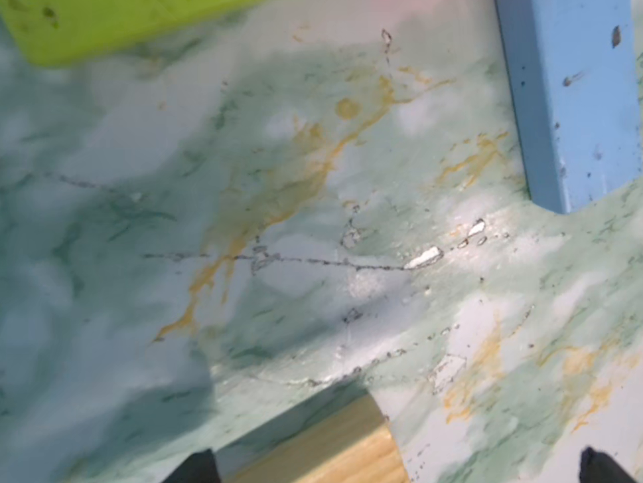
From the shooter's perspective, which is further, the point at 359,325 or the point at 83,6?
the point at 359,325

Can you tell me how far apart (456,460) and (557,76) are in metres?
0.113

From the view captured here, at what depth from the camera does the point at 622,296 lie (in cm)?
14.3

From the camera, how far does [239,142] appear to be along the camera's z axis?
0.098 meters

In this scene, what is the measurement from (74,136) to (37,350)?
4.2 cm

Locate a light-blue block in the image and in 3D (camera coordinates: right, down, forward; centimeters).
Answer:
[572,72], at (6.0, -3.8, 9.7)

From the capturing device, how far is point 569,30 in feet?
0.307

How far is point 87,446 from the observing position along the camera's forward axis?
109 mm

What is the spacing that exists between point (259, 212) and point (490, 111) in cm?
6.4

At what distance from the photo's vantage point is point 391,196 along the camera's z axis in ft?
0.362

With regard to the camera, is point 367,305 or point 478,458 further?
point 478,458

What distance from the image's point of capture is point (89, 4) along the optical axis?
73mm

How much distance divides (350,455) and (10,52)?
10.4 centimetres

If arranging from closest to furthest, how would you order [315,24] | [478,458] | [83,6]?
[83,6]
[315,24]
[478,458]

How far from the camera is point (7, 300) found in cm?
9.7

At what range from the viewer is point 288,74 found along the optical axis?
96 millimetres

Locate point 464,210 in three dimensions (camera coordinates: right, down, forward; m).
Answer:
(0.040, -0.008, 0.117)

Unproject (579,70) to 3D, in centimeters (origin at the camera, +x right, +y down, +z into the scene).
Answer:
(6.2, -3.8, 9.7)
